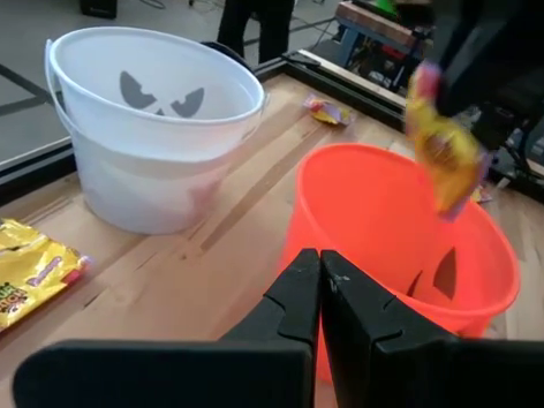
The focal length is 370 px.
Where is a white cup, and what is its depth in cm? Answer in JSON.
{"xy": [153, 166], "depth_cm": 24.1}
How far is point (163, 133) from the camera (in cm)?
22.5
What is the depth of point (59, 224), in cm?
27.9
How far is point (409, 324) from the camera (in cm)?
6.4
